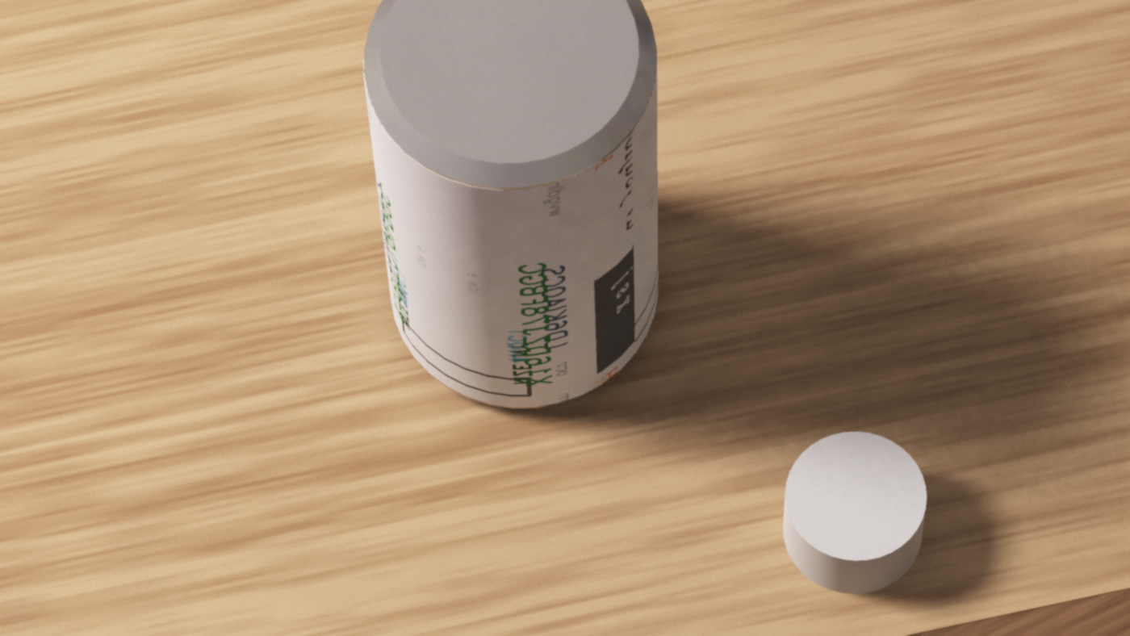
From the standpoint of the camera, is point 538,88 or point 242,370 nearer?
point 538,88

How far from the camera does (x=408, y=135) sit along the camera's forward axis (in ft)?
3.317

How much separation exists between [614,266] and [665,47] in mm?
113

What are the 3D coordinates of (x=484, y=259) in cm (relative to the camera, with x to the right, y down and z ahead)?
(-1.8, -1.3, 104.0)

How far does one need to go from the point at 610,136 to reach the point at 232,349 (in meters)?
0.153

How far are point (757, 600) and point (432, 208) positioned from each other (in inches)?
5.31

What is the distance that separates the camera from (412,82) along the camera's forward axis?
1.015 m

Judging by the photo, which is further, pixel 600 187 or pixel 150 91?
pixel 150 91

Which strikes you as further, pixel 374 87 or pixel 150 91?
pixel 150 91

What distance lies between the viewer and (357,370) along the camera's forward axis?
1.119 meters

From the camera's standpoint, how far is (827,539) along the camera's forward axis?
107.5cm

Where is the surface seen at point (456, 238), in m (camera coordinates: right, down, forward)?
(-0.025, -0.018, 1.034)

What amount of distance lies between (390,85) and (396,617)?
144 millimetres

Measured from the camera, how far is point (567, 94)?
1013 mm

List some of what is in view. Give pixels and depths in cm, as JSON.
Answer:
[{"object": "cylinder", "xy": [854, 512], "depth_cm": 107.8}]

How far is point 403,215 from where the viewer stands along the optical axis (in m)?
1.044

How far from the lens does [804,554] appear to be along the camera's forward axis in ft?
3.550

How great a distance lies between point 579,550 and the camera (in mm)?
1096
